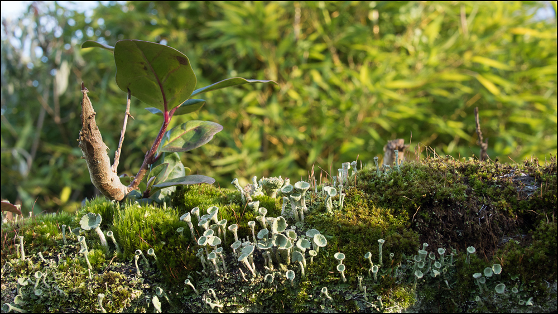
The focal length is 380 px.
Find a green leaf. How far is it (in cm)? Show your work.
Pixel: (229, 84)
Opposite edges: (190, 95), (276, 82)
Size in the image = √((276 - 190)² + (95 - 82)²) = 87 px
Real size ≈ 3.3 cm
Depth = focal length · real size / size in the image = 380 · 3.3 / 87 = 14.4 cm
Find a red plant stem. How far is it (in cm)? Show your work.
Pixel: (152, 151)
Opposite edges: (131, 190), (174, 107)
Size in the image = √((174 - 131)² + (190 - 107)²) = 93 px
Real size ≈ 3.7 cm
Depth = focal length · real size / size in the image = 380 · 3.7 / 93 = 15.1 cm
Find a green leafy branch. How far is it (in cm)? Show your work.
Pixel: (167, 102)
Opposite edges: (130, 194), (170, 48)
Size in the image = √((170 - 130)² + (194 - 48)²) = 151 px
Real size ≈ 5.6 cm
Depth = focal length · real size / size in the image = 380 · 5.6 / 151 = 14.1 cm
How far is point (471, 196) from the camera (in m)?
0.14
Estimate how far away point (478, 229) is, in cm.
13.0
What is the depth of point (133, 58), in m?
0.13
